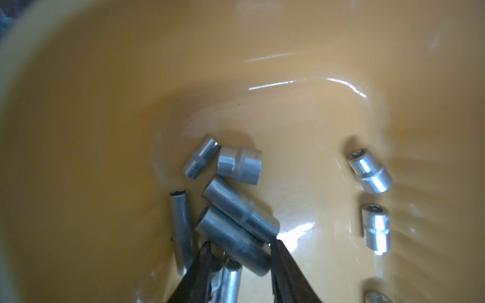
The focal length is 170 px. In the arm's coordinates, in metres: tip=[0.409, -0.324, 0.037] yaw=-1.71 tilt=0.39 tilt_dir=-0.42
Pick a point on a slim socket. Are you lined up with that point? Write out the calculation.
Slim socket: pixel (231, 202)
Going straight down, the gripper lands at: (242, 246)
Offset right in the image ≈ -0.005 m
Offset up in the image ≈ 0.024 m
Image right, in the arm's axes = (cos(yaw), sin(yaw)) = (cos(-1.71), sin(-1.71)) = (-0.139, -0.990)
Image up, in the arm's axes = (-sin(yaw), cos(yaw)) = (0.990, -0.139)
Move = offset right · image right + offset up · image up = -0.005 · (-0.139, -0.990) + 0.024 · (0.990, -0.139) = (0.024, 0.002) m
New position = tip + move = (0.409, -0.324) + (0.024, 0.002) = (0.433, -0.322) m
Distance to move = √(0.024² + 0.002²) = 0.024 m
Lined up (within 0.02 m)? 0.024 ≥ 0.02, so no
